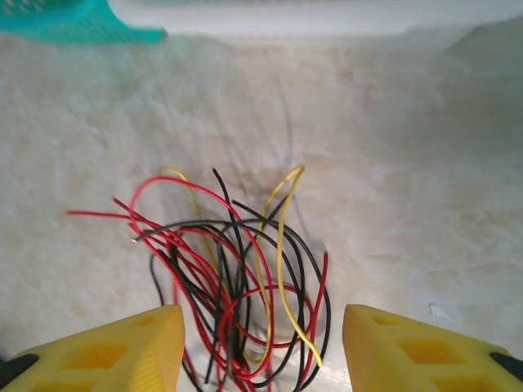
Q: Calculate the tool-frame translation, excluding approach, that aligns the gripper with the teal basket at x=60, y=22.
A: Left by 6.0 inches / up by 3.5 inches.
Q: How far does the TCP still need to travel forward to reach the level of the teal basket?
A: Approx. 8.2 inches.
